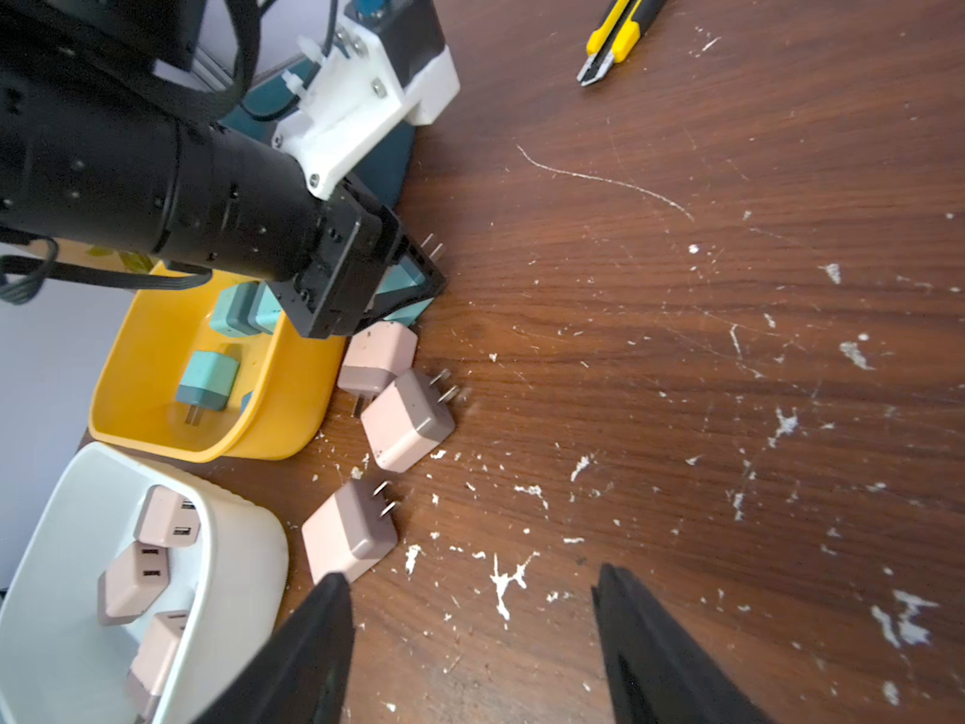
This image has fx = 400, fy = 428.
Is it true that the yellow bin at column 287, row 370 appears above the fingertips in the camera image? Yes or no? Yes.
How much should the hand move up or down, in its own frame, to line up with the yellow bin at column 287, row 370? 3.8 cm down.
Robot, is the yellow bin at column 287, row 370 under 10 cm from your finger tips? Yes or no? No.
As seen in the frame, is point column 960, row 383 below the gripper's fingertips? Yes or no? No.
